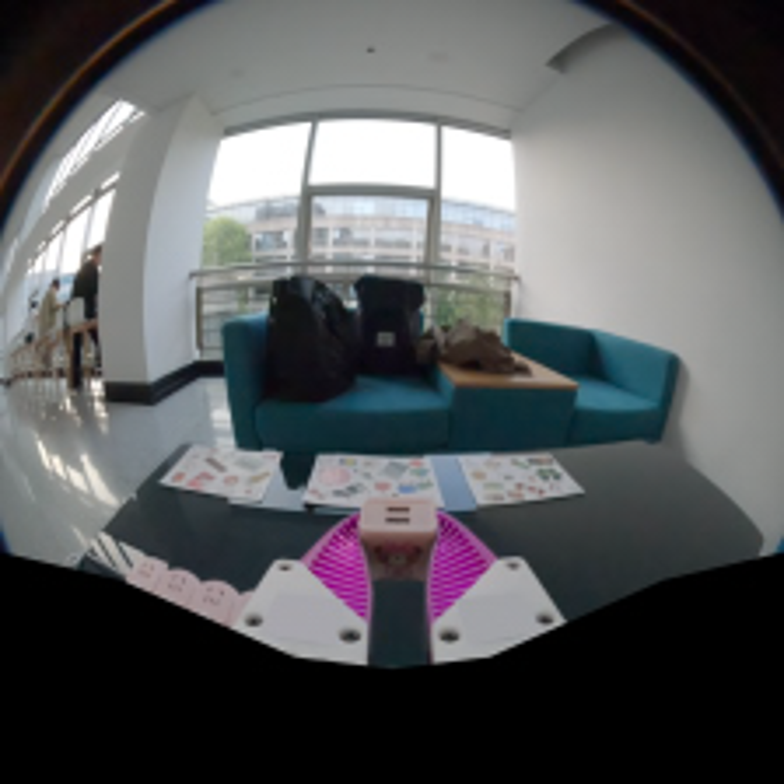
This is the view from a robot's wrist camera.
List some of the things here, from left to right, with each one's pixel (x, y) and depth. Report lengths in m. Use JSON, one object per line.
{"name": "white sticker sheet", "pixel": [232, 474], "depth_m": 0.477}
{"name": "black backpack", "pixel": [313, 341], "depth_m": 0.857}
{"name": "white sticker sheet", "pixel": [337, 481], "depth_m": 0.493}
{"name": "black backpack", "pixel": [390, 309], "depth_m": 1.252}
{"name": "brown bag", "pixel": [463, 344], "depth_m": 0.977}
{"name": "white sticker sheet", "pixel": [491, 477], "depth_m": 0.517}
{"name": "teal sofa", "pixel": [621, 390], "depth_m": 1.203}

